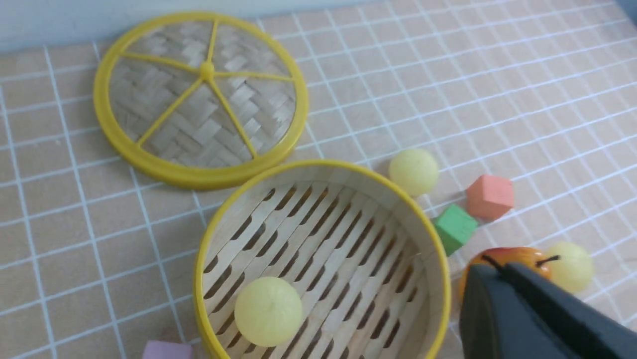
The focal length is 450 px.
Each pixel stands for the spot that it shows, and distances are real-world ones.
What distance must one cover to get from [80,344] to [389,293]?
0.881 ft

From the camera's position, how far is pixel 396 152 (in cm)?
53.5

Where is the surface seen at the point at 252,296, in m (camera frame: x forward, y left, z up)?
(0.362, 0.055, -0.090)

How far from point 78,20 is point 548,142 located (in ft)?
1.923

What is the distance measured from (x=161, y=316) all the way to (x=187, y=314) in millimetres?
22

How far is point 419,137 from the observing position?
553mm

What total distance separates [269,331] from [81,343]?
0.524 feet

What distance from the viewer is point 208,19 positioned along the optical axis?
53.3 cm

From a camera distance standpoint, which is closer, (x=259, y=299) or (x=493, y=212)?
(x=259, y=299)

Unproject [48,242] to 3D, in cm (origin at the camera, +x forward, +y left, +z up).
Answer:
(40.4, 24.4, -5.1)

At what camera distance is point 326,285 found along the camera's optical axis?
0.411m

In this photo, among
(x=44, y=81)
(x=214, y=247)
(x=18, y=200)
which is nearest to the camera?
(x=214, y=247)

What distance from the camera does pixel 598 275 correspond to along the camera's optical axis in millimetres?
527

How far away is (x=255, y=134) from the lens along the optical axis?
0.472 meters

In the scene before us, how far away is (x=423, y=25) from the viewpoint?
25.60 inches

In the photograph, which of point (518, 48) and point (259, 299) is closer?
point (259, 299)

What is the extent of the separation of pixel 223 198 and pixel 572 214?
1.375 ft

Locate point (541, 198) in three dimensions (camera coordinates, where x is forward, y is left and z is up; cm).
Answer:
(55.5, -27.1, -1.6)

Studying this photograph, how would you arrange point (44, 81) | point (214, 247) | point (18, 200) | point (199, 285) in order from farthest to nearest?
point (44, 81) → point (18, 200) → point (214, 247) → point (199, 285)

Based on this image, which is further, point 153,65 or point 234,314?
point 153,65

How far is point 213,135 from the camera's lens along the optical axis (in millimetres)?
458

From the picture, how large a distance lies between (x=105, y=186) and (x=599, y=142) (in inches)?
24.43

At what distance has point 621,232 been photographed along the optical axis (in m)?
0.559
